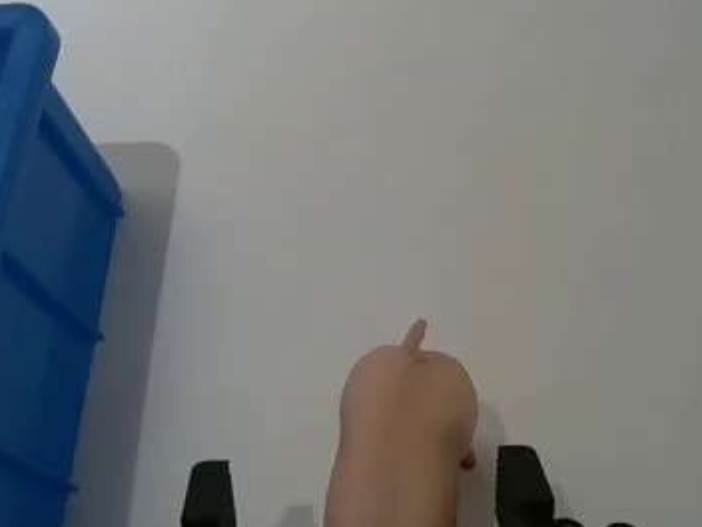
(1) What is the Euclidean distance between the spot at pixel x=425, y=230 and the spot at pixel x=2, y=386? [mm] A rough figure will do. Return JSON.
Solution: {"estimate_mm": 133}
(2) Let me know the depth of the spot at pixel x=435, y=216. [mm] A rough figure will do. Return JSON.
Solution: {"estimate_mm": 256}
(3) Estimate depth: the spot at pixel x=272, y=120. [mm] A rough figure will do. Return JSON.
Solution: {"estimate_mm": 286}
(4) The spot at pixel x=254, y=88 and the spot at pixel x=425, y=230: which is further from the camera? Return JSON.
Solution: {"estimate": "spot at pixel x=254, y=88"}
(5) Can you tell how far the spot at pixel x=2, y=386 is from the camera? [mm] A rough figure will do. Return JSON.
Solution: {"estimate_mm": 193}
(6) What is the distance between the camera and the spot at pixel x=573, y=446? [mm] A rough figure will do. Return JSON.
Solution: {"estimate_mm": 209}
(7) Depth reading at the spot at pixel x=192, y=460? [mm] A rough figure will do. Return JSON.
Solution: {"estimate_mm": 223}
